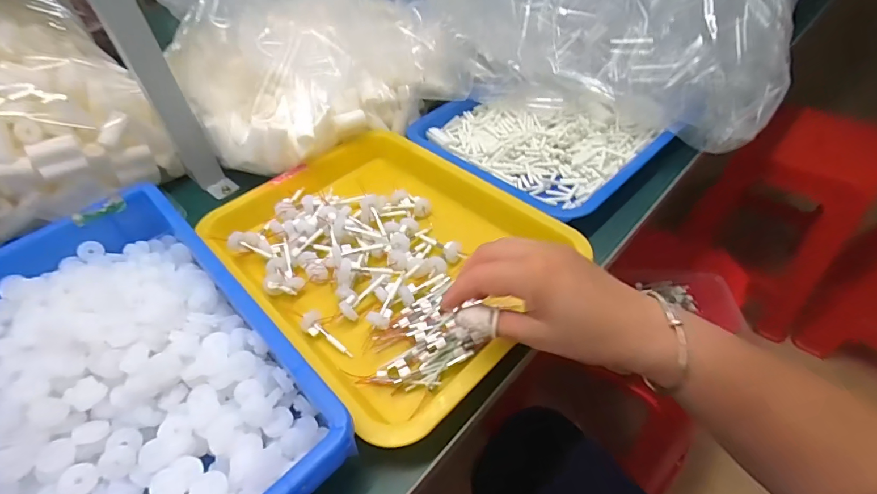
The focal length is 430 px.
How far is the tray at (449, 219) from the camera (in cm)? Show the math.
Edge pixels: (239, 196), (428, 435)
True size ~ 30.1 cm
Size in the image = sqrt((428 - 239)**2 + (435 - 196)**2) = 305 px
Depth = focal length * true size / size in the image = 430 * 30.1 / 305 = 42.4 cm
